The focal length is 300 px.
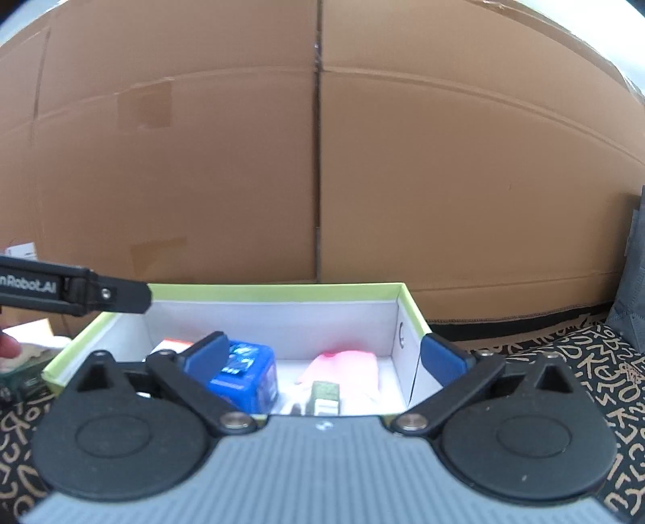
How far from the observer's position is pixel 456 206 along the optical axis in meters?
0.28

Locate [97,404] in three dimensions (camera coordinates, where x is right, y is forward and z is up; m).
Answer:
(-0.053, 0.049, -0.032)

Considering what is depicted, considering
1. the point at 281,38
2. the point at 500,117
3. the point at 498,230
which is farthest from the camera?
the point at 498,230

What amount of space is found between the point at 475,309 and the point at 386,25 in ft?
1.07

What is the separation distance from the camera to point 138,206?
0.25 metres

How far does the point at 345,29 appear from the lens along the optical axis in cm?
21.7

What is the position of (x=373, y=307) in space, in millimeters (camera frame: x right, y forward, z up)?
(43, 269, -38)

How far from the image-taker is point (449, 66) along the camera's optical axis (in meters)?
0.23

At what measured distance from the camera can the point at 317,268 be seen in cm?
28.8

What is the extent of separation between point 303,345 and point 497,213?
0.25 metres

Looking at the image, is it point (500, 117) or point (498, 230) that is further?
point (498, 230)

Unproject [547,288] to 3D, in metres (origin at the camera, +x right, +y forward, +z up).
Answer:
(0.301, 0.327, -0.031)

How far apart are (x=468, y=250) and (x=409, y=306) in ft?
0.44

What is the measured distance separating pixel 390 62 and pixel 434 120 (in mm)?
71

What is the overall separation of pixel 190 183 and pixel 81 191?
0.438 feet

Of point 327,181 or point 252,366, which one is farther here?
point 327,181

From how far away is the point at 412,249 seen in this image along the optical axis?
29.0 cm

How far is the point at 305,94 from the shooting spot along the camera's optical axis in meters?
0.24

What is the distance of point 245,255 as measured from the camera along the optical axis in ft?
0.92

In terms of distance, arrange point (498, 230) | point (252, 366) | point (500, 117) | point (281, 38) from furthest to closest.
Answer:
point (498, 230), point (500, 117), point (281, 38), point (252, 366)

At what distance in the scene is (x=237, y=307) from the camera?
0.27m

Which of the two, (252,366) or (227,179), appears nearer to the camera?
(252,366)

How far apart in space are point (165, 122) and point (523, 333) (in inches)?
18.57
